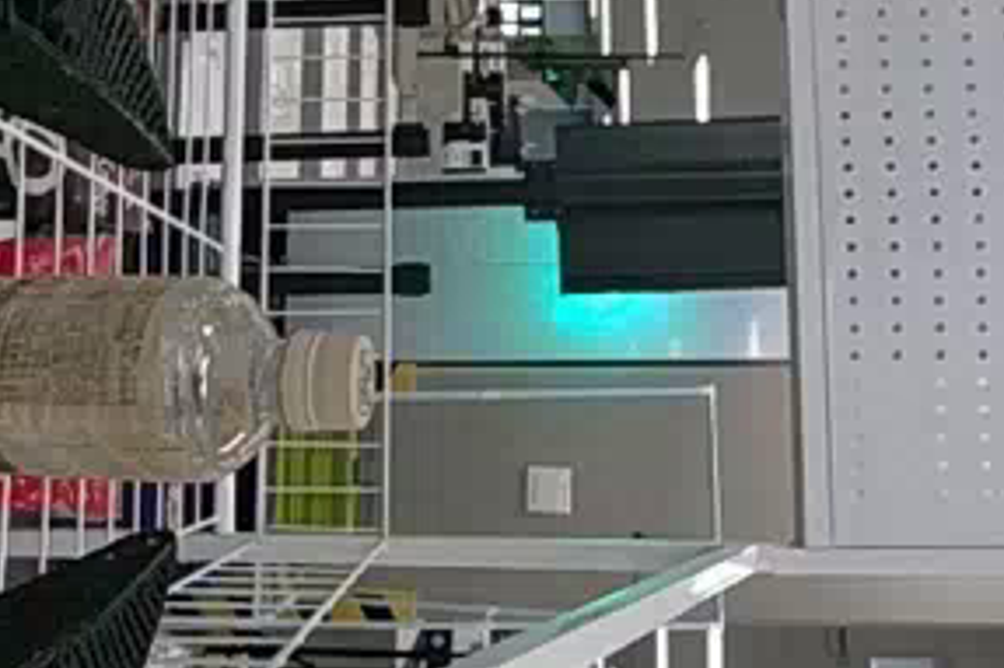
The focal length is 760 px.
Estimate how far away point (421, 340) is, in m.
2.224
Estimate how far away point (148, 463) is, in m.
0.222
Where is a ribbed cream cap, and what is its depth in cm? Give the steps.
Location: (327, 382)
Edge pixels: (327, 334), (327, 428)
Size in the image = 428 - 334 = 94 px
Physical size ~ 2.8 cm
Distance = focal length * physical size / size in the image = 760 * 2.8 / 94 = 22.6 cm
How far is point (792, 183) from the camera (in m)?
0.454
